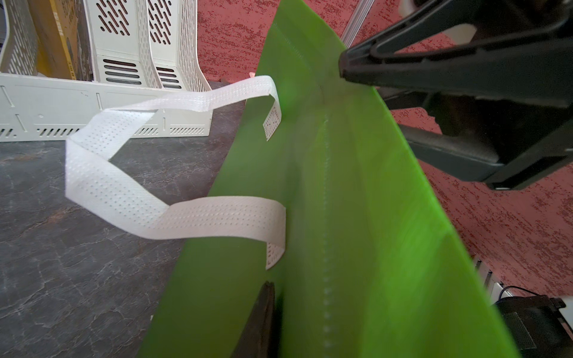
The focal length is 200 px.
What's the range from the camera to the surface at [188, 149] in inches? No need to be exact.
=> Looks like 15 inches.
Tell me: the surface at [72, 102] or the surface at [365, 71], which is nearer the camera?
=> The surface at [365, 71] is in front.
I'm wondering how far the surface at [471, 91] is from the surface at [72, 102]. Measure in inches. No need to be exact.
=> I'd say 16 inches.
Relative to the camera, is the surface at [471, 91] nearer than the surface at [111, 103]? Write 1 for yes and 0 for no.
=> 1
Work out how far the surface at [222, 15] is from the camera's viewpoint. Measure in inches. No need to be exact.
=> Its depth is about 20 inches.
